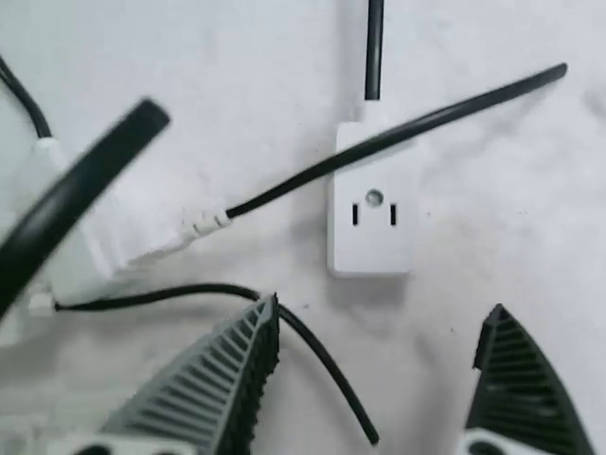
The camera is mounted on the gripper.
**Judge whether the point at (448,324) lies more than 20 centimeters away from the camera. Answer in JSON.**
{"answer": false}

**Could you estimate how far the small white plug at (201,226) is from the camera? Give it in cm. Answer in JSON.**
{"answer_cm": 13.3}

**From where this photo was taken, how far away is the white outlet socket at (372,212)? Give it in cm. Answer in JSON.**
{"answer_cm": 12.4}

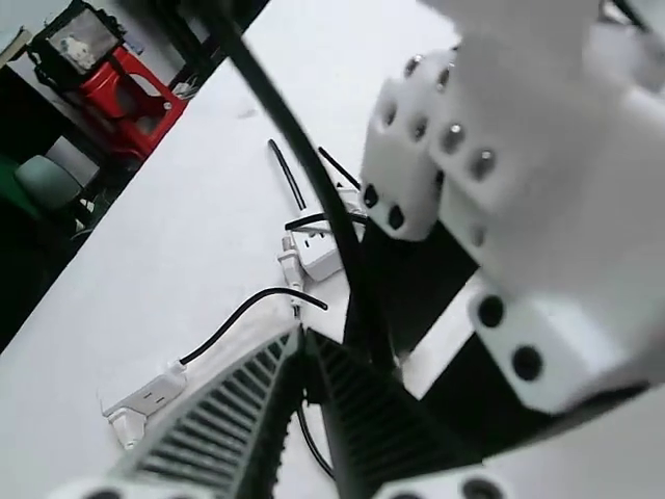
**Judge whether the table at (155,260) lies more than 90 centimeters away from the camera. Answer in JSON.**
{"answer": false}

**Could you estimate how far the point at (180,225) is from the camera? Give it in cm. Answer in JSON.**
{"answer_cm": 36.0}

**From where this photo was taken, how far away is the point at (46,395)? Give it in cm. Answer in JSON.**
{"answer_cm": 33.9}

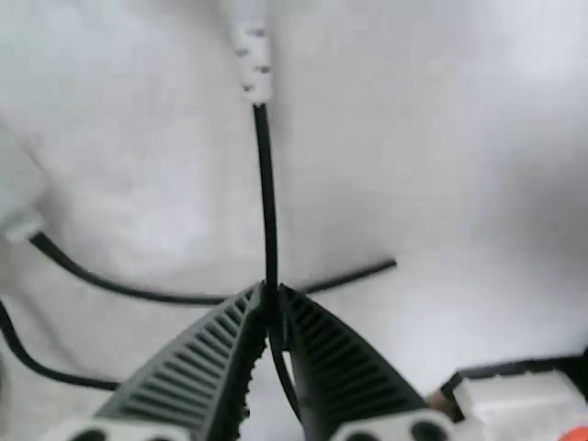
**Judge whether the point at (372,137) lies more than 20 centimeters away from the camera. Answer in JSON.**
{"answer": false}

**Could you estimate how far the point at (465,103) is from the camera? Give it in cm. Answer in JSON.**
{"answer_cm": 12.2}

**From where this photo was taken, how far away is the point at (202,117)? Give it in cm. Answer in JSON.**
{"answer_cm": 11.5}

